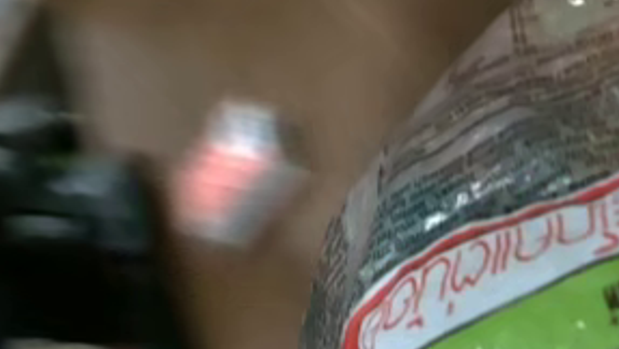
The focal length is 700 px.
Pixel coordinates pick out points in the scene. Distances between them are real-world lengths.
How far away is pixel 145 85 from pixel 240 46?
0.166 m

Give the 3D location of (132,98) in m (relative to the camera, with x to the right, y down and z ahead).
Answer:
(-0.163, -0.072, 0.669)

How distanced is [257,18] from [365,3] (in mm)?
126

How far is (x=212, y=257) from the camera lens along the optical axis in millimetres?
458

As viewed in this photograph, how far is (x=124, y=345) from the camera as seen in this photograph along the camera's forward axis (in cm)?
43.1

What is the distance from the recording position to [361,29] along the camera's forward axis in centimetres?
39.5

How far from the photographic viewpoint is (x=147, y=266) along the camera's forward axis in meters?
0.478

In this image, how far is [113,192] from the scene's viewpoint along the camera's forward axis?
55.4 cm

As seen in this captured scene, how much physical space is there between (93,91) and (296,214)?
45.1cm

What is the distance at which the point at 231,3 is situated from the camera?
1.802 ft

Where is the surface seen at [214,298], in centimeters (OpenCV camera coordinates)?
(-5.7, 7.6, 44.1)

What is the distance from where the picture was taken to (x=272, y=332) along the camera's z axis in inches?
14.99

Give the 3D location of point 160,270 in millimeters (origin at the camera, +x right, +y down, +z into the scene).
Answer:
(-99, 64, 484)

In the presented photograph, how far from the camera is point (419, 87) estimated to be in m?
0.340

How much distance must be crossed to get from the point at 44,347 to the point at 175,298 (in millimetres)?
94

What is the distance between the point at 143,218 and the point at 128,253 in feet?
0.137

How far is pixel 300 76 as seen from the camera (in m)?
0.433

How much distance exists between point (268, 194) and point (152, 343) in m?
0.116
